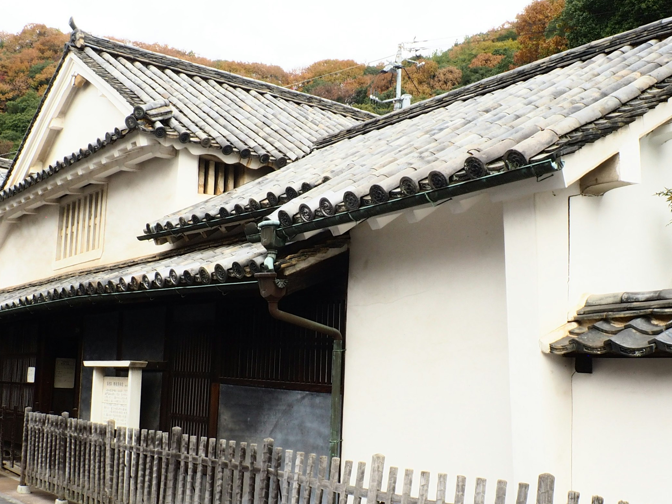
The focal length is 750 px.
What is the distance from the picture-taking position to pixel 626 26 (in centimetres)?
2577

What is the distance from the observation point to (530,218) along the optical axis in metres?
5.63

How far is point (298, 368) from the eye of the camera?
8.24m

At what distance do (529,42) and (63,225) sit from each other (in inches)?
903

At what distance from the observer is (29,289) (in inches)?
593

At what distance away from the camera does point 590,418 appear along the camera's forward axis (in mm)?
5593

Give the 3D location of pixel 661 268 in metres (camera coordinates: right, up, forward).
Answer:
(2.94, -0.15, 6.78)

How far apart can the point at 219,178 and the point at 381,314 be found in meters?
6.08

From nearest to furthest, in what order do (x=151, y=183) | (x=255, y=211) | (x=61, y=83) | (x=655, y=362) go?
(x=655, y=362) → (x=255, y=211) → (x=151, y=183) → (x=61, y=83)

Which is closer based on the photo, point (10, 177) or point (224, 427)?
point (224, 427)

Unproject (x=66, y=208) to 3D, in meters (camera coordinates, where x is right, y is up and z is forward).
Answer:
(-5.60, 0.89, 15.52)

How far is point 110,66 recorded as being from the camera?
14309 mm

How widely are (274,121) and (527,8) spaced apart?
71.5 ft

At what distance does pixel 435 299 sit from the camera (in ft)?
21.9

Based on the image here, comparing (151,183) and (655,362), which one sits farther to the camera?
(151,183)

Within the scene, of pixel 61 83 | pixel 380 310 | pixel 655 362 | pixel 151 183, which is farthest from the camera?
pixel 61 83

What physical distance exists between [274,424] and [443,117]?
4.62 m

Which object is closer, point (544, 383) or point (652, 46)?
point (544, 383)

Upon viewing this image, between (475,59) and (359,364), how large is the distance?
37394 millimetres

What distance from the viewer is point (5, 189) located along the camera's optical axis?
16870 mm

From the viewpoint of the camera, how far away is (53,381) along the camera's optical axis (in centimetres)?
1501

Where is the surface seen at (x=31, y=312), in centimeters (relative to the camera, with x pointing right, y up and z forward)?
(-533, -106, 1299)

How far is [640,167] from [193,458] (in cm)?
520
